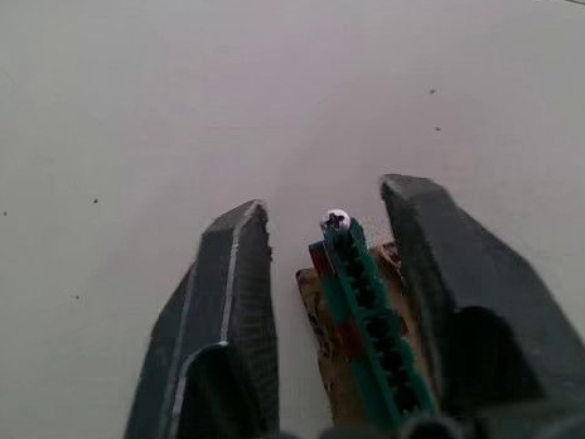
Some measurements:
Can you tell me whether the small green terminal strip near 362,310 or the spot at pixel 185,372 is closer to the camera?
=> spot at pixel 185,372
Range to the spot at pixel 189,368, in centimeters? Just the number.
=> 6.2
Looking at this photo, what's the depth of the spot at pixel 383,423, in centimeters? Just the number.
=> 10.1
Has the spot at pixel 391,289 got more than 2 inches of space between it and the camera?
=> yep
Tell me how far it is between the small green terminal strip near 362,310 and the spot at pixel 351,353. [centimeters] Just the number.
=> 0.9
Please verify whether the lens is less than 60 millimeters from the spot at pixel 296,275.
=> nope
